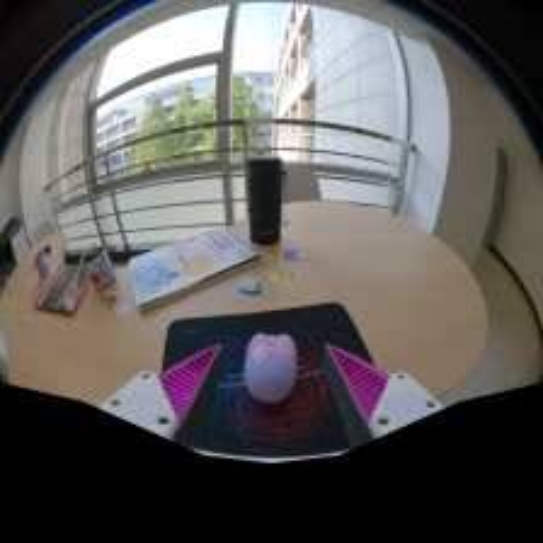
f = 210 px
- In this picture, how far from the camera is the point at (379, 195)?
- 170 cm, roughly.
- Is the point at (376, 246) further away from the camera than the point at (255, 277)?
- yes
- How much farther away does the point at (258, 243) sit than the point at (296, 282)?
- Just about 11 cm.
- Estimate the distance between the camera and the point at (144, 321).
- That's 32 cm.
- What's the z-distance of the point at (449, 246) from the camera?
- 133 cm.
